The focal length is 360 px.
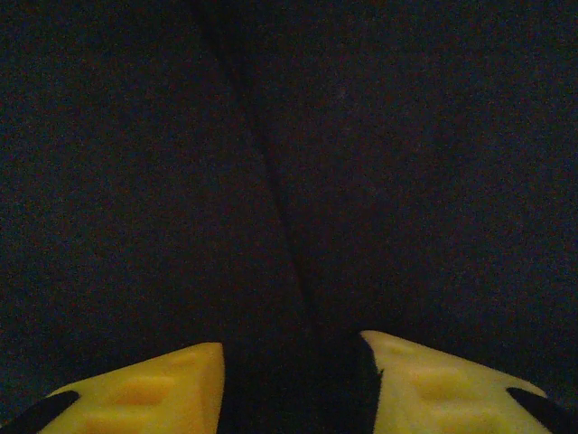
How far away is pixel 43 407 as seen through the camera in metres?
0.06

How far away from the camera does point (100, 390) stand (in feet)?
0.22

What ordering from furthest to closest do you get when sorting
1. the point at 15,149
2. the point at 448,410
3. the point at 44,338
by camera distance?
the point at 44,338 > the point at 15,149 > the point at 448,410

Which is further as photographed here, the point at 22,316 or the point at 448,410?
the point at 22,316

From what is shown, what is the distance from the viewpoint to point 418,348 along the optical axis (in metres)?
0.08

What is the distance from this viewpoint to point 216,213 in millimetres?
97

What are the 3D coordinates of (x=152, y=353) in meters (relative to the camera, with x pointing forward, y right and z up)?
(0.105, -0.039, -0.040)

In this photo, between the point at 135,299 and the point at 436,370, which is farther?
the point at 135,299

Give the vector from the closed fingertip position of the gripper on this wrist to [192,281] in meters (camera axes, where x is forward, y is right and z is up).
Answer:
(0.009, -0.028, 0.016)

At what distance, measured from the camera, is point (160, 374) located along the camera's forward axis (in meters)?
0.07

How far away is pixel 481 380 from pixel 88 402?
2.81 inches

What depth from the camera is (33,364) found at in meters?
0.10

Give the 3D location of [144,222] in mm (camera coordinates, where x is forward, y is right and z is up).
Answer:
(96, -38, -1)

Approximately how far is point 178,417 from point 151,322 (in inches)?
1.91

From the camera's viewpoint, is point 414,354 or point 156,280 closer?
point 414,354

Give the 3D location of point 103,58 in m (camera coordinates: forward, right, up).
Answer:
(0.075, -0.038, 0.034)

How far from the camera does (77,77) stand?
0.243 feet

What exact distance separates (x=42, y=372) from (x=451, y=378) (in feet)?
0.36

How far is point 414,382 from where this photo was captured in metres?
0.07

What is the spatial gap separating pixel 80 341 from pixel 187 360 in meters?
0.05

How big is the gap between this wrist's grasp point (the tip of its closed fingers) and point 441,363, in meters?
0.04

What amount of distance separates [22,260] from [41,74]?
0.161ft

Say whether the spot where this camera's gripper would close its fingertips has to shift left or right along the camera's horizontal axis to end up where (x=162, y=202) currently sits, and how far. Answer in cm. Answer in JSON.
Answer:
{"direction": "left", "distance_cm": 3.4}

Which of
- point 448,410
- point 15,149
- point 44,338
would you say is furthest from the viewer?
point 44,338

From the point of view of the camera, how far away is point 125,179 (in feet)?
0.30
